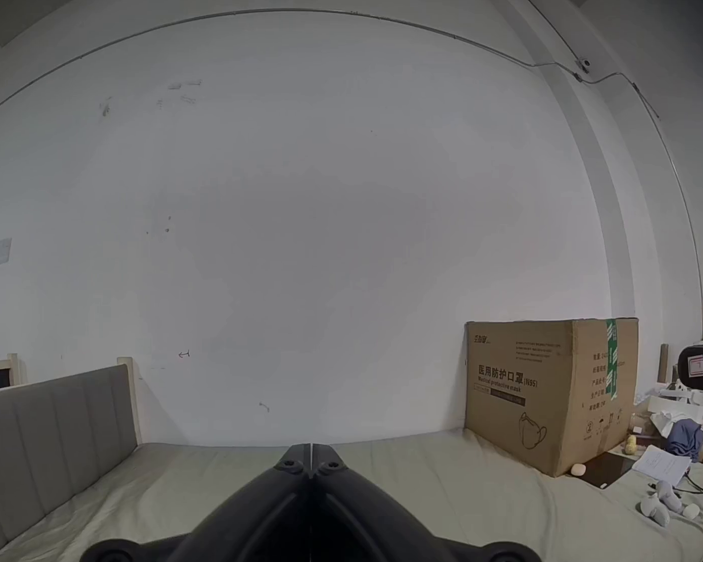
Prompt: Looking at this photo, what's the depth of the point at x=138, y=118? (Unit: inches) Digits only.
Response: 44.3

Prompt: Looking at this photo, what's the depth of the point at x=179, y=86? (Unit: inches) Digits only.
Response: 47.3

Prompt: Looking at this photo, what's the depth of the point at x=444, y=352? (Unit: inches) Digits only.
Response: 48.5

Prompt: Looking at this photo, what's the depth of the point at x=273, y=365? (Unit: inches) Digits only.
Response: 42.3

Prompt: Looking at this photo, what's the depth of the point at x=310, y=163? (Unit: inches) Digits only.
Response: 49.0

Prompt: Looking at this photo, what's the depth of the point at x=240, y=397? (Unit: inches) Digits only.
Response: 40.3

